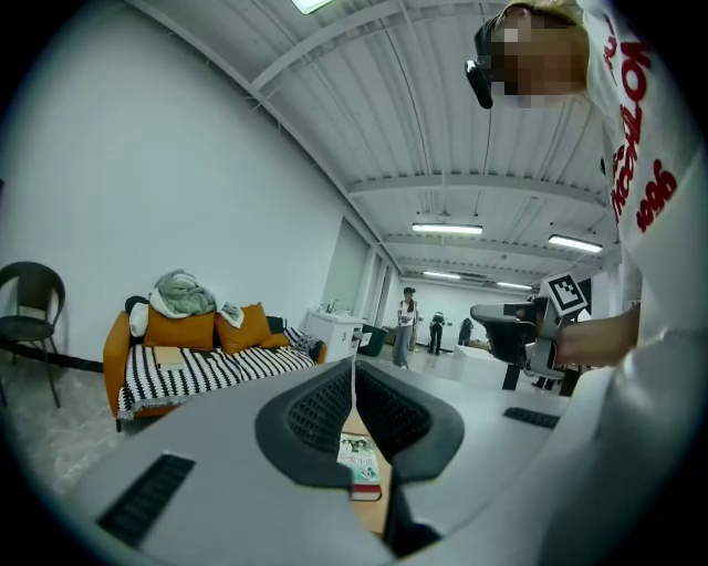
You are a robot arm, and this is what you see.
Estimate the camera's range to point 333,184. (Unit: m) Approx. 2.68 m
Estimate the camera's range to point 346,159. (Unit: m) Approx. 2.19 m
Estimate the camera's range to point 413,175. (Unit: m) Approx. 2.20 m
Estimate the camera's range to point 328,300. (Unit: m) Approx. 3.20 m
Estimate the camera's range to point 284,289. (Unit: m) Approx. 2.10 m
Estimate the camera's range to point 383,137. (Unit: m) Approx. 1.68 m
